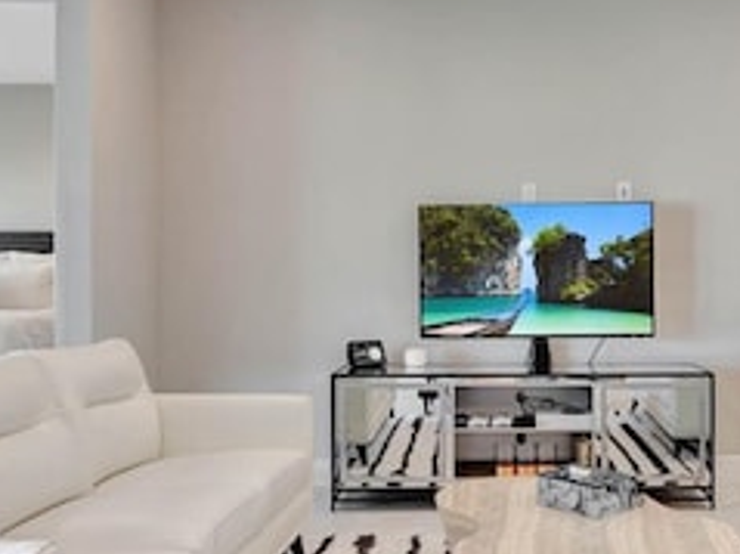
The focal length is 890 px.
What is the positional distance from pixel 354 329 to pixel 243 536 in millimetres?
2000

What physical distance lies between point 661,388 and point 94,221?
8.46 feet

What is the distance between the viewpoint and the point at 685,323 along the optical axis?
425 cm

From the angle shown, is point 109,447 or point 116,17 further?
point 116,17

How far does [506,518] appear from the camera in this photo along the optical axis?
2528 millimetres

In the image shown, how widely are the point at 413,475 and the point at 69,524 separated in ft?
6.16

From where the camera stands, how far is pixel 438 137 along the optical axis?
4.44 meters

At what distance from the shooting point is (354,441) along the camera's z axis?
13.6 feet

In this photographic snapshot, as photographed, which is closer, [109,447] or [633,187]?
[109,447]

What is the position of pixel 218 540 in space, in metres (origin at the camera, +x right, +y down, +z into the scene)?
(-0.37, 0.68, 2.39)

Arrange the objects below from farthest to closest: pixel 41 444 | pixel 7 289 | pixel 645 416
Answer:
pixel 7 289
pixel 645 416
pixel 41 444

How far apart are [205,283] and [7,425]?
206 centimetres

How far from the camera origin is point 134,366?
3.38 m

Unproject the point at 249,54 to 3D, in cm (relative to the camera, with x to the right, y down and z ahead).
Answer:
(-56, -110, 456)

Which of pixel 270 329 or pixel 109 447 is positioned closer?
pixel 109 447

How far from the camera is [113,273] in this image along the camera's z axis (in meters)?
4.12

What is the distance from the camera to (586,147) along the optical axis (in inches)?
170

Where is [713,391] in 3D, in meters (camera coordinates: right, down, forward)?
(1.61, 0.54, 3.96)

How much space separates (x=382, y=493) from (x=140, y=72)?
2276mm

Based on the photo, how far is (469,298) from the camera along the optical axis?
426 centimetres

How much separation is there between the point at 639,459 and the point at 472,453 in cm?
76

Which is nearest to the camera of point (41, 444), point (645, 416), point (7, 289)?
point (41, 444)

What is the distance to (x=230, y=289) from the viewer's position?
460 cm
